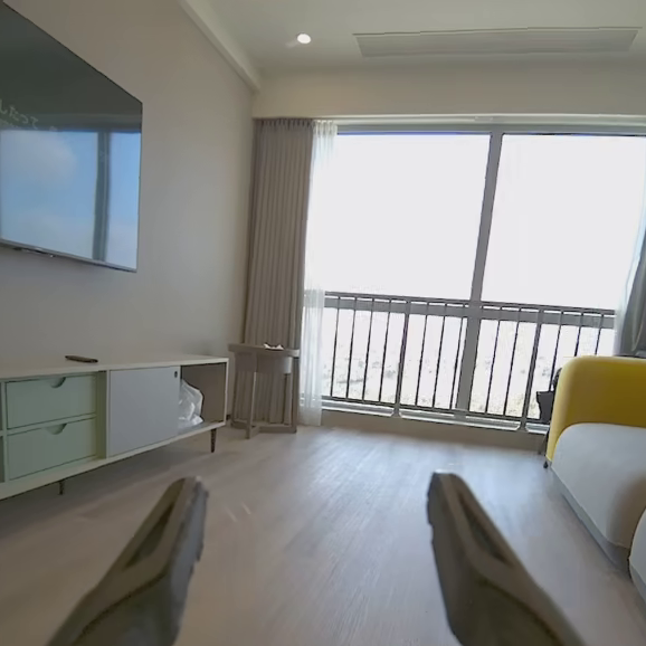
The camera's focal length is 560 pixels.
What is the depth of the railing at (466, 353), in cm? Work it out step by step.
Physical span ≈ 74.4 cm
Edges: (462, 417), (470, 301)
Span in the image = sqrt((470 - 462)^2 + (417 - 301)^2) = 116 px
Distance from the camera = focal length * physical span / span in the image = 560 * 74.4 / 116 = 359.2 cm
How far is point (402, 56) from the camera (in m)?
3.270
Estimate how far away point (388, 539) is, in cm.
178.9
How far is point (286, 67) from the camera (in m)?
3.568
